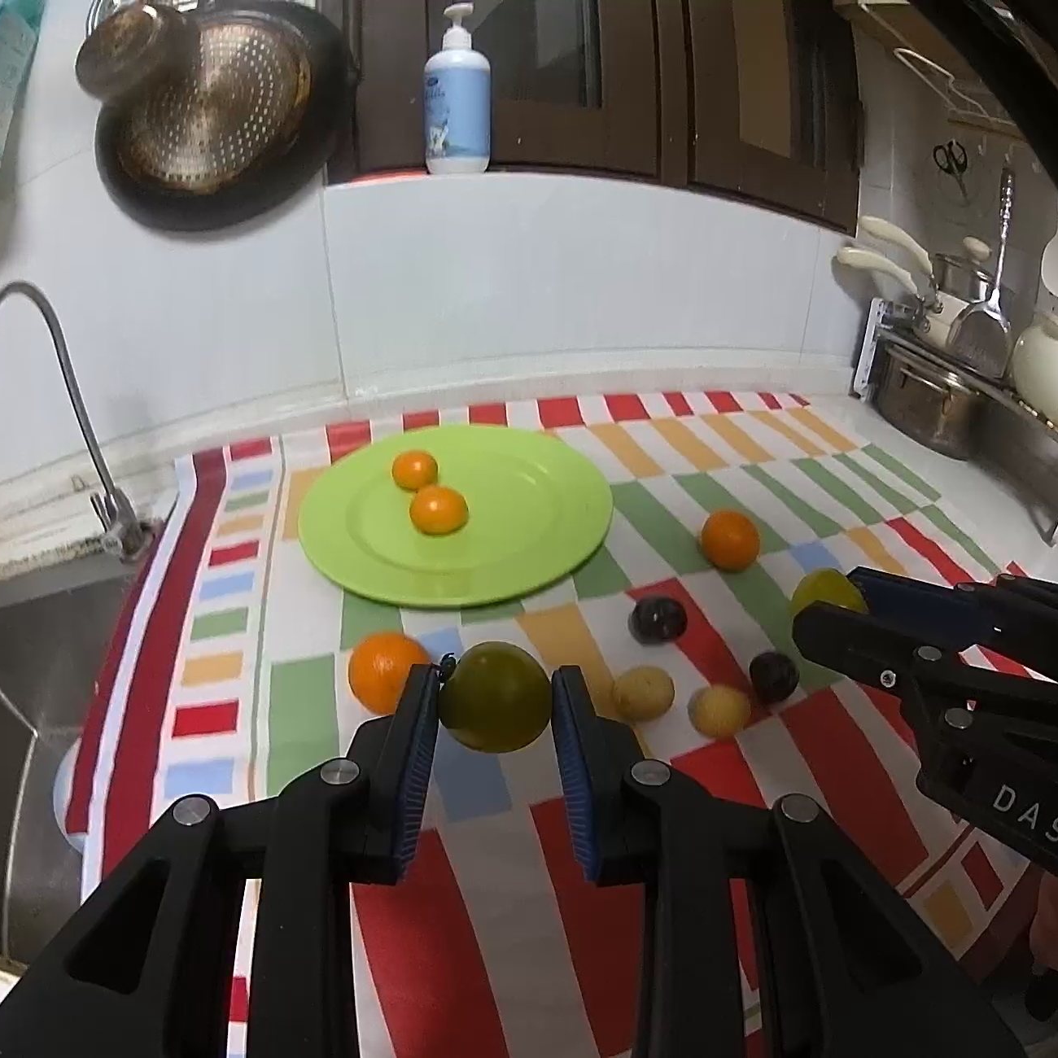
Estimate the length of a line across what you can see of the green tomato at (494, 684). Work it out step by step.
Real span ≈ 2.8 cm
Edges: (494, 640), (494, 754)
Span in pixels = 754 - 640 = 114 px
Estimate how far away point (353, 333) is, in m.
0.410
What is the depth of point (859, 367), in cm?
55.5
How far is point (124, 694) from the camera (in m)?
0.230
